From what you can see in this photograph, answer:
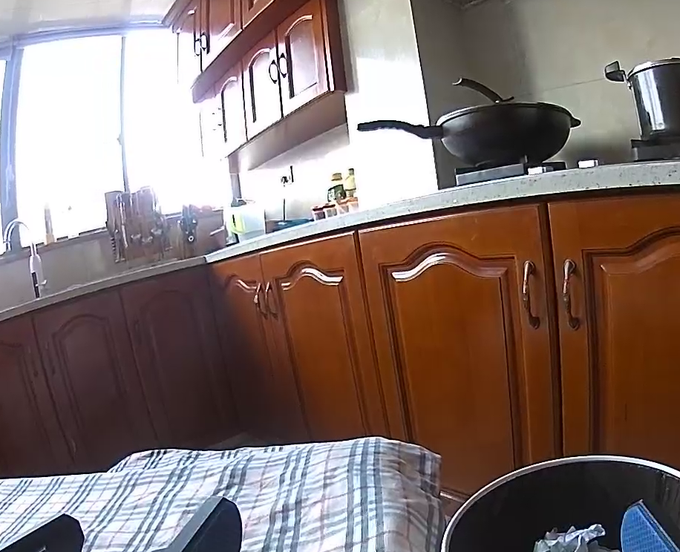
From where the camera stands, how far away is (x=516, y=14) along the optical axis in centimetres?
121.1

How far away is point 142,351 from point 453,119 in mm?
1311

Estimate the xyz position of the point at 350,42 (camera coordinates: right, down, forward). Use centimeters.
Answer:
(-0.2, -80.3, 142.4)

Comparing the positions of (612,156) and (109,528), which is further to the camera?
(612,156)

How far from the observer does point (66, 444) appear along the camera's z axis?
1.367m

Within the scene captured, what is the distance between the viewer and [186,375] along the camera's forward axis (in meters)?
1.676

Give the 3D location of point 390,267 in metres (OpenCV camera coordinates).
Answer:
(0.108, -0.018, 0.977)

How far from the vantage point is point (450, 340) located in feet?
2.879

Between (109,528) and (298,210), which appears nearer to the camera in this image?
(109,528)

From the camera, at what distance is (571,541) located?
26.5cm

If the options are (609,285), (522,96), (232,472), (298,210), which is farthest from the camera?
(298,210)

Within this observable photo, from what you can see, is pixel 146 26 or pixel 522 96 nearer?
pixel 522 96

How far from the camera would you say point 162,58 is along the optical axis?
2365mm

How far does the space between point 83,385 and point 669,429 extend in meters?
1.712

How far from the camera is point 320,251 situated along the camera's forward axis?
3.816 ft

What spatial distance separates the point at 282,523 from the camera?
370 mm

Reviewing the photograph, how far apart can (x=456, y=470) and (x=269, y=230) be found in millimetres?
1334

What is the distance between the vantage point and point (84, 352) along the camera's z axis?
1459 millimetres

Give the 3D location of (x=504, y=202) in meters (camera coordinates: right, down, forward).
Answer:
(0.271, -0.131, 0.735)

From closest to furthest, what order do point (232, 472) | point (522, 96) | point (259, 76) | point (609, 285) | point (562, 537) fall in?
point (562, 537) < point (232, 472) < point (609, 285) < point (522, 96) < point (259, 76)

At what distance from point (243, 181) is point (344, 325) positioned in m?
1.730

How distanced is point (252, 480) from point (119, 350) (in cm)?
129.2

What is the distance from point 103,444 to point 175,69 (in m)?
1.931
